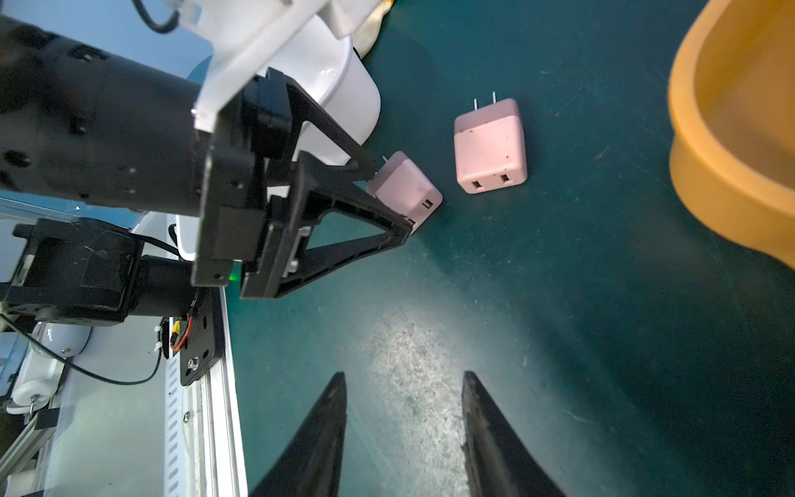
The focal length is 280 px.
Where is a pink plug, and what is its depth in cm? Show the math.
Location: (490, 135)
Endpoints: (454, 146), (523, 139)
Apparent size = √((523 − 454)² + (146 − 139)²) = 69 px
Real size ≈ 4.2 cm
Depth = focal length × real size / apparent size = 280 × 4.2 / 69 = 17.0 cm
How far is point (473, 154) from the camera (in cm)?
17.8
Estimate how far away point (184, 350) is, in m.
0.326
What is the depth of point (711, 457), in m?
0.111
